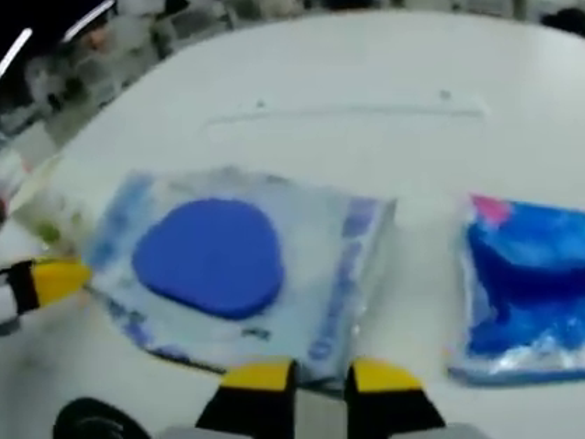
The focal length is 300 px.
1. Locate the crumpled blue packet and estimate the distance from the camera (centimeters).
(x=561, y=294), 9cm
